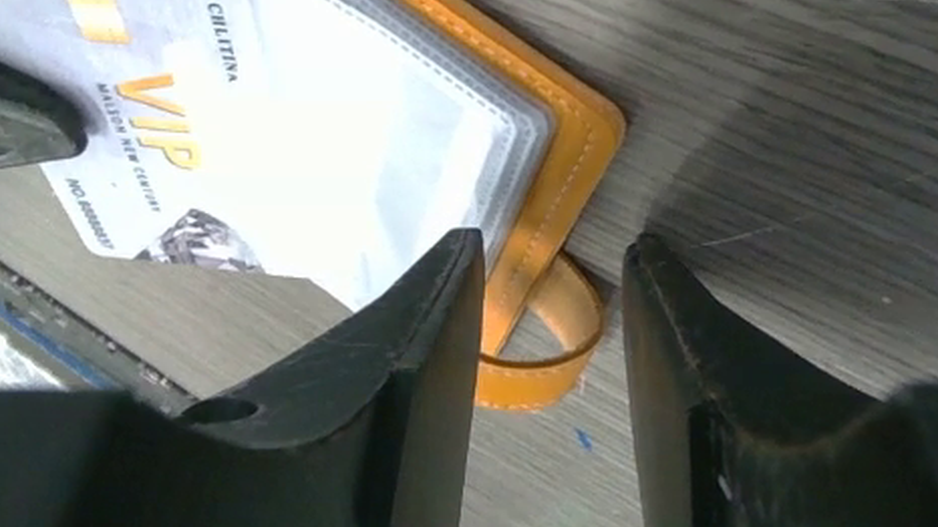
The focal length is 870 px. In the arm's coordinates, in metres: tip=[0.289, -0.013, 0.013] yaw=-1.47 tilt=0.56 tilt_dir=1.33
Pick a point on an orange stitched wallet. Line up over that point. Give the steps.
Orange stitched wallet: at (536, 282)
Going straight down, the gripper lands at: (552, 243)
Offset right in the picture ≈ -0.003 m
Offset up in the picture ≈ -0.013 m
Picture right, in the arm's axes = (cos(yaw), sin(yaw)) = (cos(-1.47), sin(-1.47)) = (0.101, -0.995)
Picture up, in the arm's axes = (-sin(yaw), cos(yaw)) = (0.995, 0.101)
Move = offset right · picture right + offset up · picture up = -0.003 · (0.101, -0.995) + (-0.013) · (0.995, 0.101) = (-0.013, 0.002) m
Goal = tip + move = (0.289, -0.013) + (-0.013, 0.002) = (0.276, -0.011) m
Distance to move = √((-0.013)² + 0.002²) = 0.013 m
Already lined up (within 0.02 m)? 0.013 < 0.02, so yes
